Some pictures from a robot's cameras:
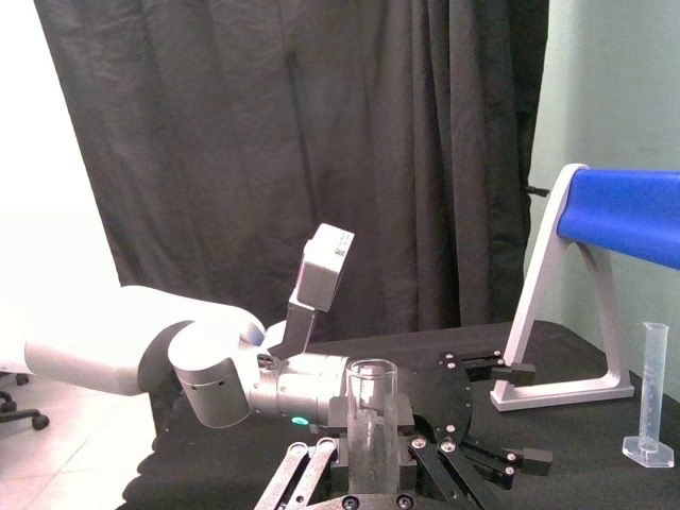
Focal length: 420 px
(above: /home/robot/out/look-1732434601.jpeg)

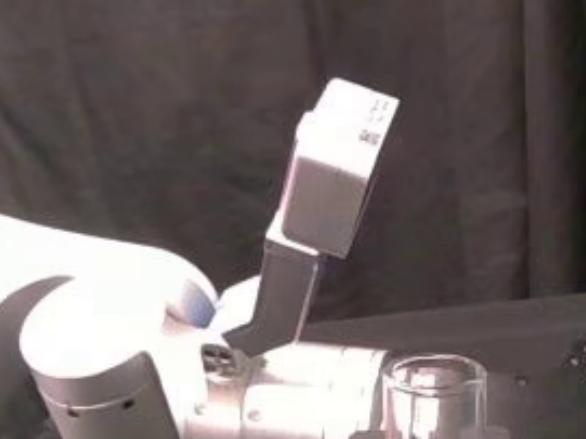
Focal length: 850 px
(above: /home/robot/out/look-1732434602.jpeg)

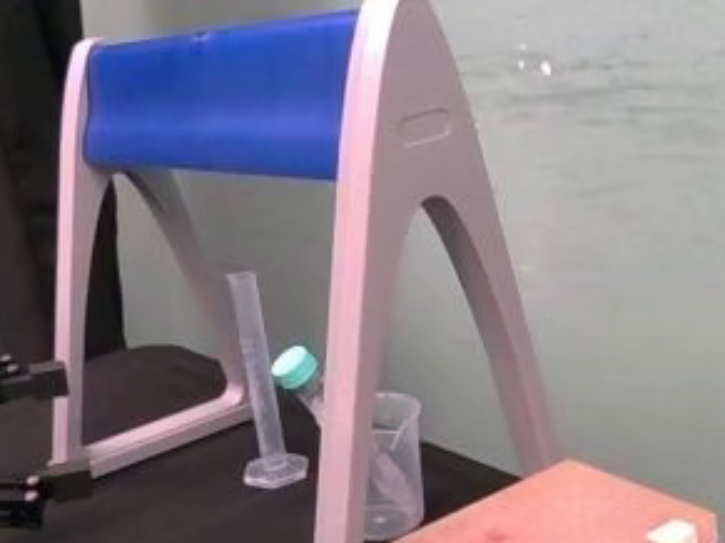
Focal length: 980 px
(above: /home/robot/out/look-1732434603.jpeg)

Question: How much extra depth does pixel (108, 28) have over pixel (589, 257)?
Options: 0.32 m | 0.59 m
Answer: 0.59 m

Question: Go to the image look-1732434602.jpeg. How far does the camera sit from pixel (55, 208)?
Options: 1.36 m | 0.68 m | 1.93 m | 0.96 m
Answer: 1.36 m

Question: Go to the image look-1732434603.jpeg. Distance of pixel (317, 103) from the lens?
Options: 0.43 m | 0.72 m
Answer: 0.43 m

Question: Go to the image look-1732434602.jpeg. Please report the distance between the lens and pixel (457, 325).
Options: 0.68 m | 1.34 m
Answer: 0.68 m

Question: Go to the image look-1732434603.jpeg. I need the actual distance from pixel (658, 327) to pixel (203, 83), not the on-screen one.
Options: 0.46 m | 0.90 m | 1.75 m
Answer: 0.46 m

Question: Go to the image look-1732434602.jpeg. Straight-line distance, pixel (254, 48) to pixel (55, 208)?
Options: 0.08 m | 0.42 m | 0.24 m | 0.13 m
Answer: 0.42 m

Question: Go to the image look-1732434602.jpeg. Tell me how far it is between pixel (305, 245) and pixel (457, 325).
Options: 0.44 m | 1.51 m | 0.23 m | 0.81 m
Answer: 0.44 m

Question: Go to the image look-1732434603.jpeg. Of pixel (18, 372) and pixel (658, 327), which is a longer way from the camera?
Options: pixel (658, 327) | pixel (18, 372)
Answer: pixel (658, 327)

